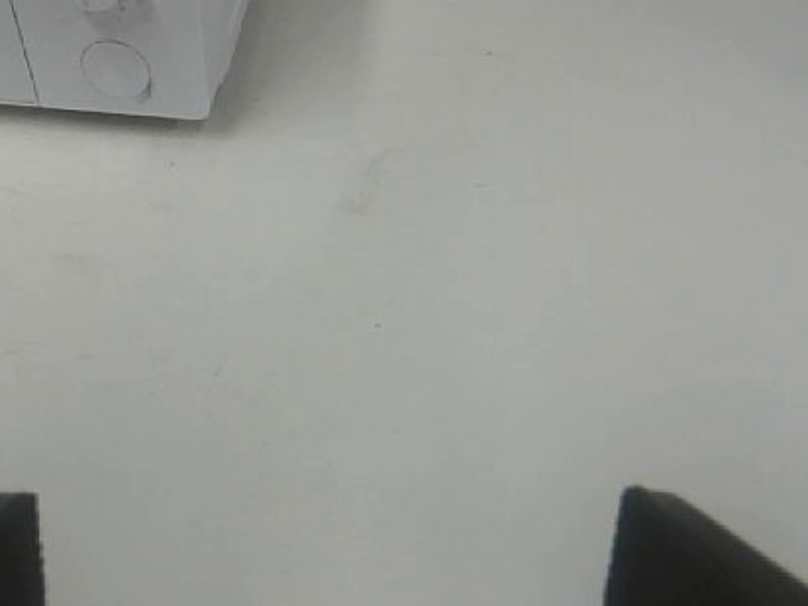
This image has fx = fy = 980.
In a left-right flipped copy of this image, is the round button @ column 114, row 67 to the left or right of the gripper?
Answer: Right.
Imagine wiping the image blank with a sideways stroke beginning at the right border. Does the round button @ column 114, row 67 vanish ahead of the centre point?
Answer: No.
